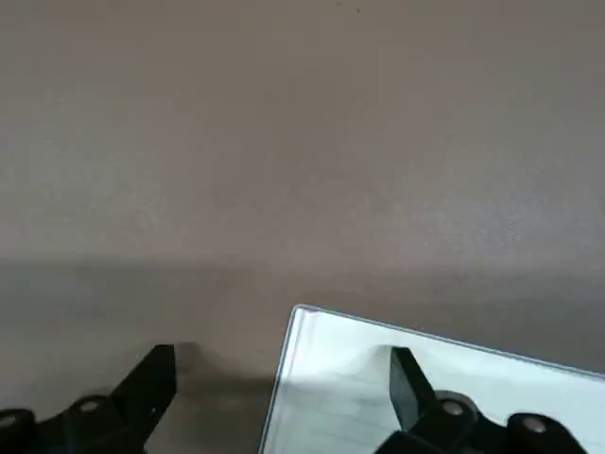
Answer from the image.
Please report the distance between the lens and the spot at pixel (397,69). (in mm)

Around 160 mm.

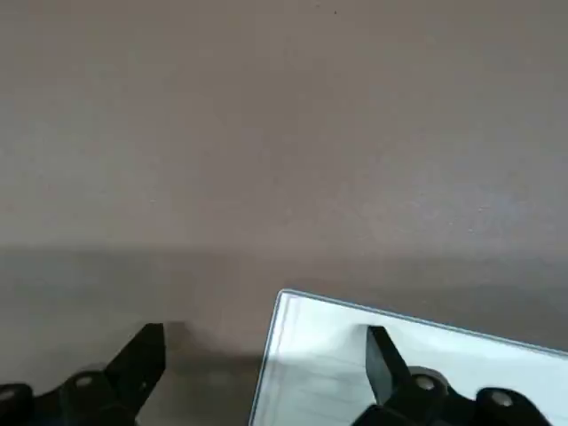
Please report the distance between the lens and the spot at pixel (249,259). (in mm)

Around 154 mm.

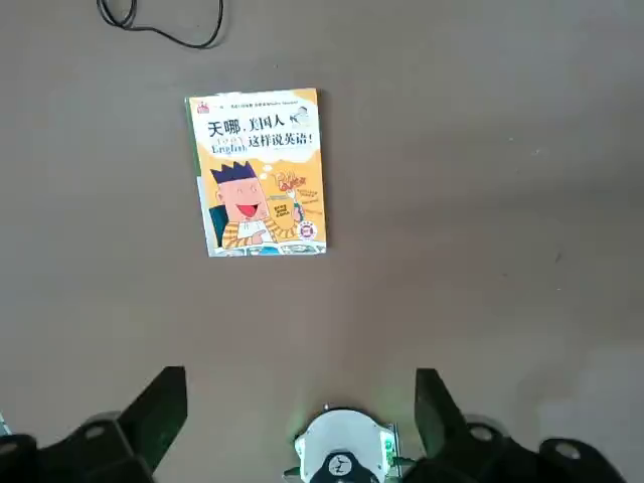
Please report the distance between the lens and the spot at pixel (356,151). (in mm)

Around 573 mm.

